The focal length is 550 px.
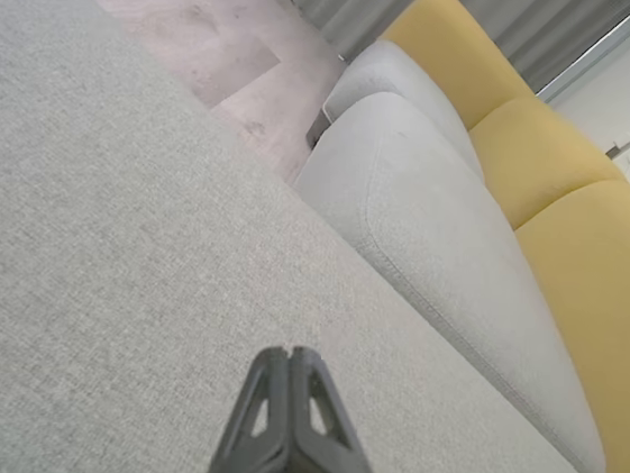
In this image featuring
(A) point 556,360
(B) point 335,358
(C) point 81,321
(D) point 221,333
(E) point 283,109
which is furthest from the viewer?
(E) point 283,109

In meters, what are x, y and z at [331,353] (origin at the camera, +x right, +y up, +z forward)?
(0.009, -0.061, 0.284)

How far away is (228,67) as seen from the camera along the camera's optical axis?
1748 millimetres

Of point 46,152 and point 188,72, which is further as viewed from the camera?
point 188,72

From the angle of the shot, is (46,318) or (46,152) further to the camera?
(46,152)

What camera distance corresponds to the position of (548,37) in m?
3.38

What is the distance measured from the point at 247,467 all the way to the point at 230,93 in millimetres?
1622

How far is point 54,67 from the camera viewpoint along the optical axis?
0.941 feet

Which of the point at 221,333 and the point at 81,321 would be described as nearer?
the point at 81,321

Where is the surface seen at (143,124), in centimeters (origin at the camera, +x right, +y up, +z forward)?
(-9.5, 6.2, 31.2)

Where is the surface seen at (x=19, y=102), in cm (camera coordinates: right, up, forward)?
(-12.9, 5.8, 24.2)

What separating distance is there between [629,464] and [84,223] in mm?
878

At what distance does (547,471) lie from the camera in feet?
1.36

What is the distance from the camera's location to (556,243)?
1.46 meters

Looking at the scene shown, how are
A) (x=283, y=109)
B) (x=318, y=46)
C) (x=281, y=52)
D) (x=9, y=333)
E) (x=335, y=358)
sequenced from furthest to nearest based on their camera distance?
(x=318, y=46) → (x=281, y=52) → (x=283, y=109) → (x=335, y=358) → (x=9, y=333)

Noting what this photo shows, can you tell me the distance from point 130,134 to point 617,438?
0.88m

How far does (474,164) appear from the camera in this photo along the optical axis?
1.94 m

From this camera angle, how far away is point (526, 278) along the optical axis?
1.07m

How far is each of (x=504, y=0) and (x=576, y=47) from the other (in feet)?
1.64

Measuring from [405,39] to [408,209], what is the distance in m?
2.16

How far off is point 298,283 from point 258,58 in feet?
6.19

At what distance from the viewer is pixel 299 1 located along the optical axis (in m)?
3.45

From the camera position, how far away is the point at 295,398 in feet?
0.28
